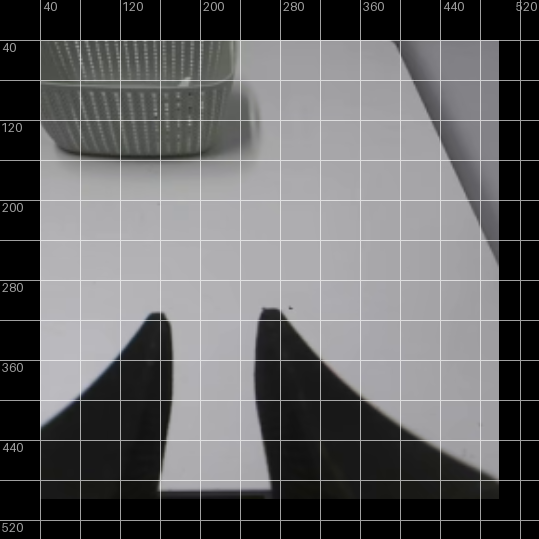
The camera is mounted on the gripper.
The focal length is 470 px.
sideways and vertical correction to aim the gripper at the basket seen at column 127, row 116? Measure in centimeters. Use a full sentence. The horizontal and vertical correction to target the basket seen at column 127, row 116 is 7.5cm left and 0.3cm up.
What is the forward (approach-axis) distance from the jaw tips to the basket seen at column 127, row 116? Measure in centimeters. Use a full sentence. In the pointing direction, the distance still to close between the jaws and the basket seen at column 127, row 116 is 35.1cm.
